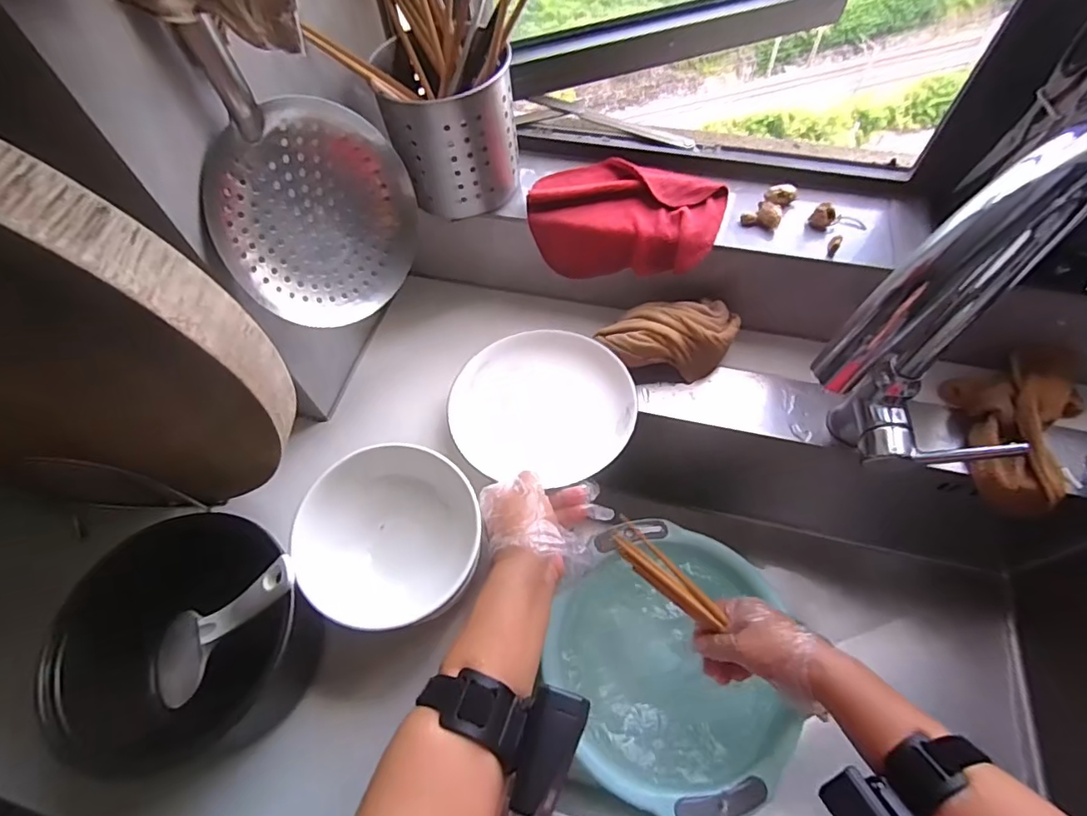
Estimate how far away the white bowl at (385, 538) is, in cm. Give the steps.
Edges: (289, 539), (481, 539)
Actual size ≈ 15.0 cm
Size in pixels = 481 − 289 = 192 px
Focal length ≈ 530 px
Distance = focal length × actual size ÷ size in pixels = 530 × 15.0 ÷ 192 = 41.4 cm
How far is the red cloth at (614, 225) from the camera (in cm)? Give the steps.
Edges: (526, 217), (727, 204)
Actual size ≈ 21.4 cm
Size in pixels = √((727 − 526)² + (217 − 204)²) = 201 px
Distance = focal length × actual size ÷ size in pixels = 530 × 21.4 ÷ 201 = 56.4 cm
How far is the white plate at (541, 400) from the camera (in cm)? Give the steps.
Edges: (446, 409), (637, 409)
Actual size ≈ 19.1 cm
Size in pixels = 637 − 446 = 191 px
Distance = focal length × actual size ÷ size in pixels = 530 × 19.1 ÷ 191 = 53.0 cm
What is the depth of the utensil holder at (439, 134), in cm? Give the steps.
Edges: (509, 50), (423, 209)
Actual size ≈ 17.9 cm
Size in pixels = √((509 − 423)² + (209 − 50)²) = 181 px
Distance = focal length × actual size ÷ size in pixels = 530 × 17.9 ÷ 181 = 52.4 cm
